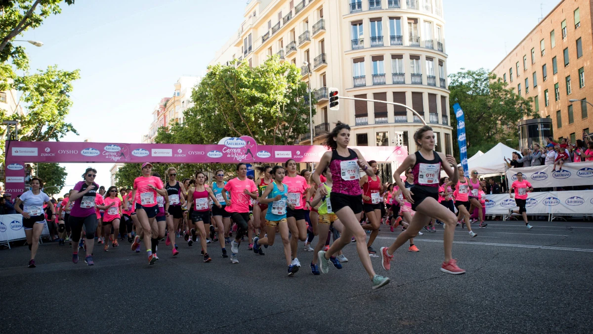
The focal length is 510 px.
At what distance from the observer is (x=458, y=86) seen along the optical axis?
50812 mm

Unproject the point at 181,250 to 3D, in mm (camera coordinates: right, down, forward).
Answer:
(-2920, 2101, 13000)

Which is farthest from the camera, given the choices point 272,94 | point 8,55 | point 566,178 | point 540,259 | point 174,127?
point 174,127

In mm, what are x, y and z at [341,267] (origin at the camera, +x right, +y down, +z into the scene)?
(678, 1505, 7707)

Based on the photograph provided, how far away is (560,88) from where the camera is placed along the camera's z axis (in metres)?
47.8

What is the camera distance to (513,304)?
4.85 m

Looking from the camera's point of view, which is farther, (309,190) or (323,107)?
(323,107)

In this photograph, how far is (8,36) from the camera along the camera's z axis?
13.7m

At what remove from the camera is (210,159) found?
97.1ft

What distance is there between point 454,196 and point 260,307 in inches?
421

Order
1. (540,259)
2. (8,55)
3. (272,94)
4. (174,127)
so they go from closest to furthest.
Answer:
(540,259) → (8,55) → (272,94) → (174,127)

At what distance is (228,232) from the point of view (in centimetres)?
1268

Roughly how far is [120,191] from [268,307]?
13129 millimetres

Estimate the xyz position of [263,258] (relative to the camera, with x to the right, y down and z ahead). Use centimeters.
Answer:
(-66, 181, 1018)

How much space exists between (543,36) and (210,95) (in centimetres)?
3345

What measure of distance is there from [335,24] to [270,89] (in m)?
8.33

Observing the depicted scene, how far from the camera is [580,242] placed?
34.0 ft

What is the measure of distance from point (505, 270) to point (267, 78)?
3597cm

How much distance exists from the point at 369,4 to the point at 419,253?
37066 mm

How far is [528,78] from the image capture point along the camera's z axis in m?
57.1

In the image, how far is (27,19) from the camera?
15.2 meters
